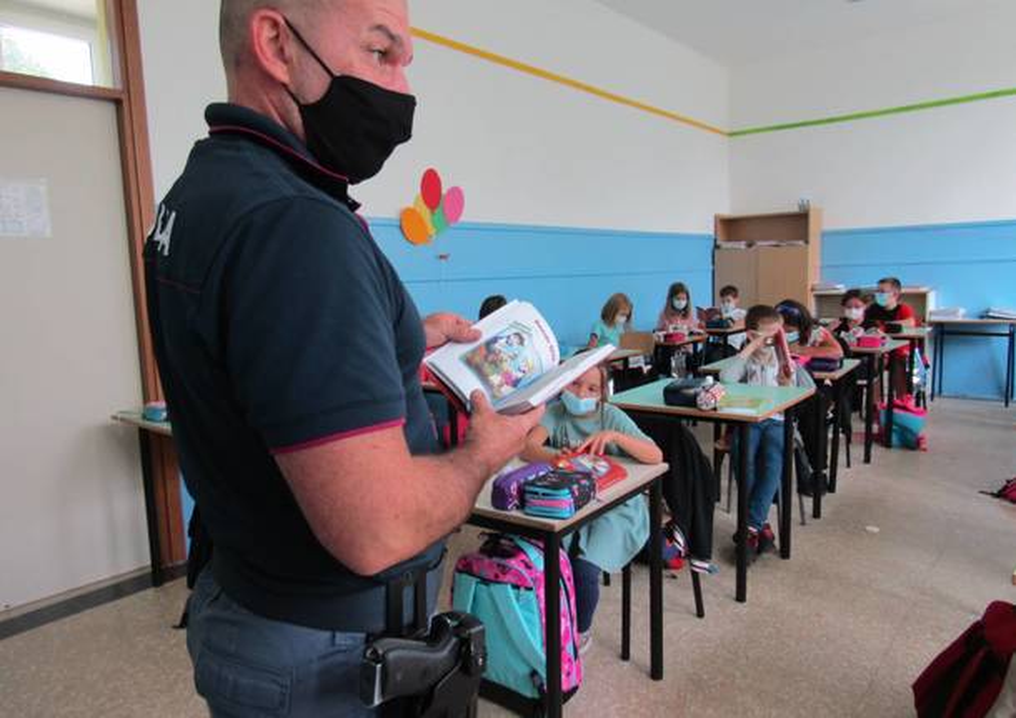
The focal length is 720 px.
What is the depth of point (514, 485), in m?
1.88
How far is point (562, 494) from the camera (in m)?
1.85
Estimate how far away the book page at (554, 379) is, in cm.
100.5
